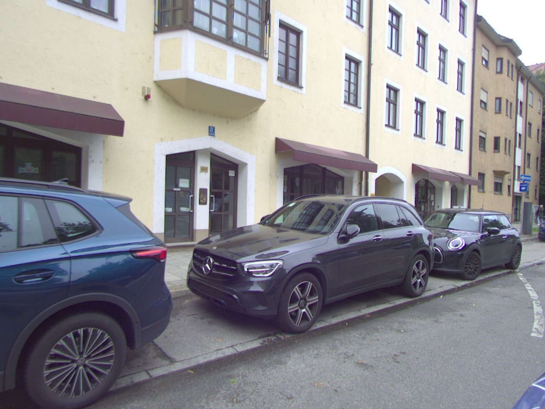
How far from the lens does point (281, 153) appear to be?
11617mm

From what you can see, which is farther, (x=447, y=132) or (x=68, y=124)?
(x=447, y=132)

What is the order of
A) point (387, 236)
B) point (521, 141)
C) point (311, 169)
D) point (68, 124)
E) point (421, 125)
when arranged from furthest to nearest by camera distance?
1. point (521, 141)
2. point (421, 125)
3. point (311, 169)
4. point (68, 124)
5. point (387, 236)

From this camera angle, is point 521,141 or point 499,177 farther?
point 521,141

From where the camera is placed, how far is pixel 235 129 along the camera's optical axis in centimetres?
1017

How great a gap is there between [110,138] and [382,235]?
5.94 metres

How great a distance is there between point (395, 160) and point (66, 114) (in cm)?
1401

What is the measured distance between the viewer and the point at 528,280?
303 inches

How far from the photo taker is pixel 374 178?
51.2 ft

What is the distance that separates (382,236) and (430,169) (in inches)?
537

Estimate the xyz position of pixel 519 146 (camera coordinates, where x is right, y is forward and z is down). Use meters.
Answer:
(20.88, 31.83, -4.70)

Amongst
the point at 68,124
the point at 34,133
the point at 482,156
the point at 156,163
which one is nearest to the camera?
the point at 68,124

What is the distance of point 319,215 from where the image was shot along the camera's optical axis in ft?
21.4

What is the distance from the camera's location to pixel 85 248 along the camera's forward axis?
266cm

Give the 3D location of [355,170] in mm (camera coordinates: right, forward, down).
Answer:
(3267, 14585, -1280)

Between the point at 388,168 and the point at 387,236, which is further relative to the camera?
the point at 388,168

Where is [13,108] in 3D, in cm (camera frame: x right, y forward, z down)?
(-431, 580, -154)

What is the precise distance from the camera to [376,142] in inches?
617

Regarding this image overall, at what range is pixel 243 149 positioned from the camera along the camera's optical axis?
34.2 feet

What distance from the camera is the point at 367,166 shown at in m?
13.8

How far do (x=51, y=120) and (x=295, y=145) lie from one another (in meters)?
6.82

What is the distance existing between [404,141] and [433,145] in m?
3.24

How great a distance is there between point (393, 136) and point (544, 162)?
39554 mm
